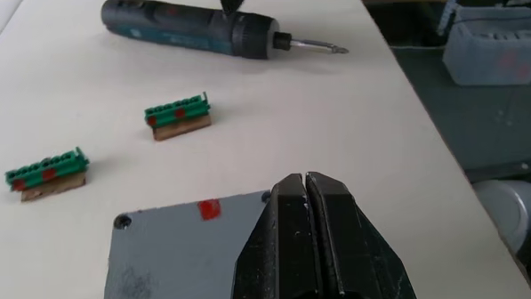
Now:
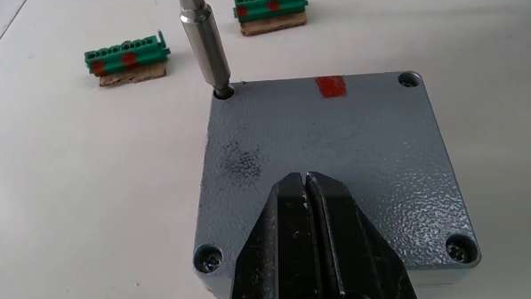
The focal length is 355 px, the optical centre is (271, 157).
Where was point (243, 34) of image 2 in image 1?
[155, 139]
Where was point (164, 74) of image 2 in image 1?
[84, 183]
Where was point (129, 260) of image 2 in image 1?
out of view
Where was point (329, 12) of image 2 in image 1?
[230, 112]
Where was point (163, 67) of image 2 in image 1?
[82, 176]
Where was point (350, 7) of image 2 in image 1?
[248, 107]
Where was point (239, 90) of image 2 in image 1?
[136, 219]
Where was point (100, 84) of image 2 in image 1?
[22, 199]
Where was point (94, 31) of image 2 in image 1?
[16, 144]
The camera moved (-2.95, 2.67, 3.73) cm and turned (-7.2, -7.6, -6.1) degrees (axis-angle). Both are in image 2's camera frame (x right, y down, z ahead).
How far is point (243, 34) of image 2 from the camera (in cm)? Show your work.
Match in image 1: (155, 139)
Lens distortion: small
Corrected for the turn = (155, 139) rotated by (7.2, 7.6, 6.1) degrees = (209, 85)
Parallax in y = 85 - 34 = 51 px
Pixels from centre = 85 - 157 = -72 px
Depth = (focal length * move down - pixels from centre * move ahead) / parallax = (355 * 2.67 - (-72) * 3.73) / 51 = (947.85 - (-268.56)) / 51 = 1216.41 / 51 = 23.9 cm
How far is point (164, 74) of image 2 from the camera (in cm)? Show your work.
Match in image 1: (84, 183)
Lens distortion: small
Corrected for the turn = (84, 183) rotated by (7.2, 7.6, 6.1) degrees = (141, 122)
Parallax in y = 122 - 74 = 48 px
Pixels from centre = 122 - 157 = -35 px
Depth = (focal length * move down - pixels from centre * move ahead) / parallax = (355 * 2.67 - (-35) * 3.73) / 48 = (947.85 - (-130.55)) / 48 = 1078.4 / 48 = 22.5 cm
